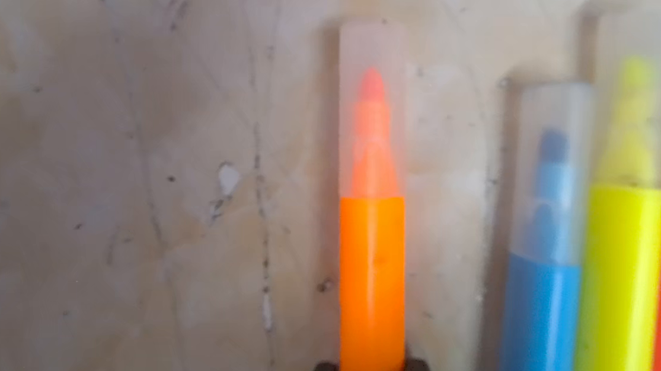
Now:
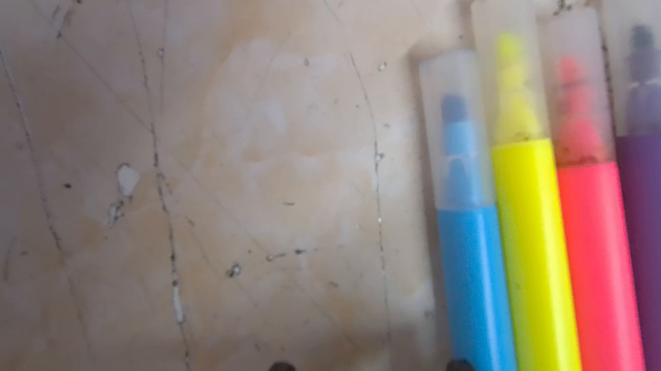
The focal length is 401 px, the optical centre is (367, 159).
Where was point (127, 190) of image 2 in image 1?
[227, 190]
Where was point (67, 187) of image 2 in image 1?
[170, 180]
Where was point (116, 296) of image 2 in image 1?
[208, 294]
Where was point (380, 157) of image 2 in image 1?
[493, 183]
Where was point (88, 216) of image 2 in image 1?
[187, 211]
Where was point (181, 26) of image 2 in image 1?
[292, 25]
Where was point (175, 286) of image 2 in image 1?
[266, 293]
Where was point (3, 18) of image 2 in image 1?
[123, 6]
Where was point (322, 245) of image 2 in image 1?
[420, 271]
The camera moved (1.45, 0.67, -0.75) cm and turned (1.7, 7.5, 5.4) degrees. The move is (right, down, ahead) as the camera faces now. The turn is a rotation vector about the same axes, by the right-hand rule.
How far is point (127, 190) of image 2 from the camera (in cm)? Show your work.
Same point in image 1: (227, 190)
Lens distortion: small
With the camera's turn undone = (227, 190) rotated by (-1.7, -7.5, -5.4) degrees = (169, 221)
Shift in x = 169 - 127 = 42 px
Pixels from centre = 169 - 367 = -198 px
Depth = (focal length · move right - pixels from centre · move ahead) / shift = (401 · 1.45 - (-198) · (-0.75)) / 42 = (581.45 - 148.5) / 42 = 432.95 / 42 = 10.3 cm
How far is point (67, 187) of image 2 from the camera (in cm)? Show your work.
Same point in image 1: (170, 180)
Lens distortion: small
With the camera's turn undone = (170, 180) rotated by (-1.7, -7.5, -5.4) degrees = (103, 217)
Shift in x = 103 - 67 = 36 px
Pixels from centre = 103 - 367 = -264 px
Depth = (focal length · move right - pixels from centre · move ahead) / shift = (401 · 1.45 - (-264) · (-0.75)) / 36 = (581.45 - 198) / 36 = 383.45 / 36 = 10.7 cm
